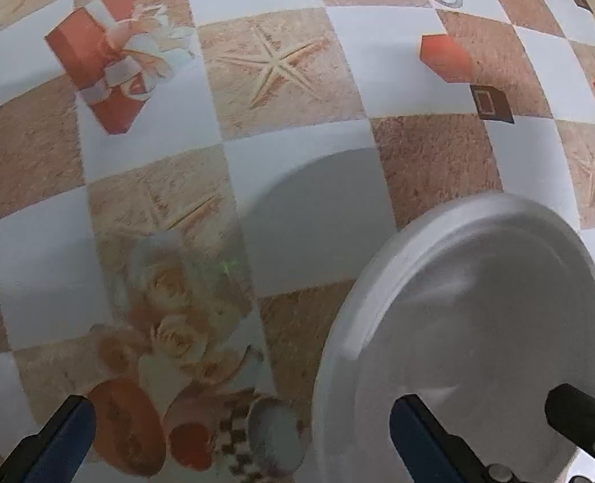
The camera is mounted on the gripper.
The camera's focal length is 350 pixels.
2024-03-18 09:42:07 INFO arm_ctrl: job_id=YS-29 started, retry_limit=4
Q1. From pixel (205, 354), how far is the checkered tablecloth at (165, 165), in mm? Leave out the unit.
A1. 77

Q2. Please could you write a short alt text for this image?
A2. A robot gripper's view of a white dish on a checkered tablecloth printed with starfish, roses and a gift box.

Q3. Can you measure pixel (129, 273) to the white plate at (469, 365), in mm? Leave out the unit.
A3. 149

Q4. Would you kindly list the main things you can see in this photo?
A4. I can see a white round dish, a patterned checkered tablecloth and dark gripper fingers along the bottom edge.

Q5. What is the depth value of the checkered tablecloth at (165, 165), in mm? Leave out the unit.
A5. 131

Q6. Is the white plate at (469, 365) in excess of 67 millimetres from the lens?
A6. Yes

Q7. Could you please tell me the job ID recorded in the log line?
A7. The job ID recorded in the log line is YS-29.

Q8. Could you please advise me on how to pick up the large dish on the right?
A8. Grip it gently by its raised rim and keep it level as you lift, so that it doesn't slip or tip.

